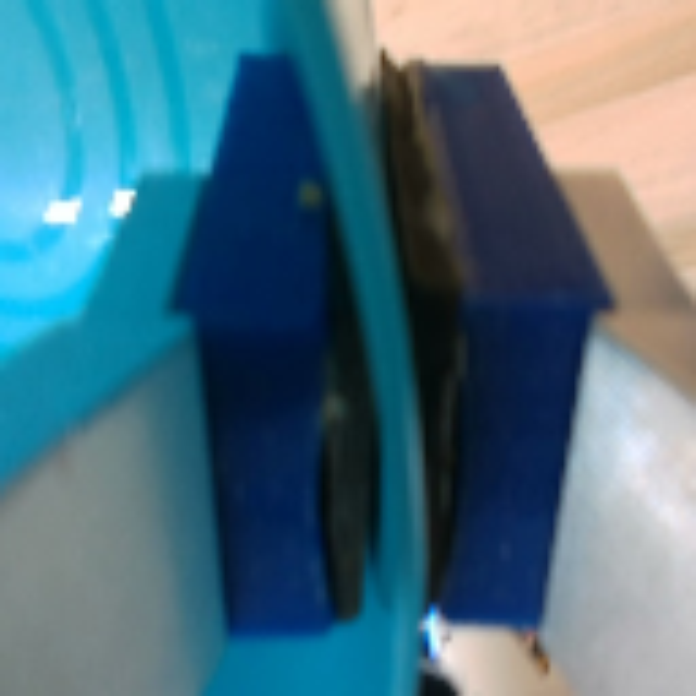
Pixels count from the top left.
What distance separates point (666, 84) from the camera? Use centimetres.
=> 37.4 centimetres.
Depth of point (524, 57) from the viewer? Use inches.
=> 14.5 inches.
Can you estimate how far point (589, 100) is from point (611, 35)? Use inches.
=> 1.1 inches.
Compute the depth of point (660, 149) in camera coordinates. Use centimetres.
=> 39.2 centimetres.
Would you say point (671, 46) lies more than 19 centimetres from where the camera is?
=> Yes.
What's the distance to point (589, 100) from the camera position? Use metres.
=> 0.379 metres.
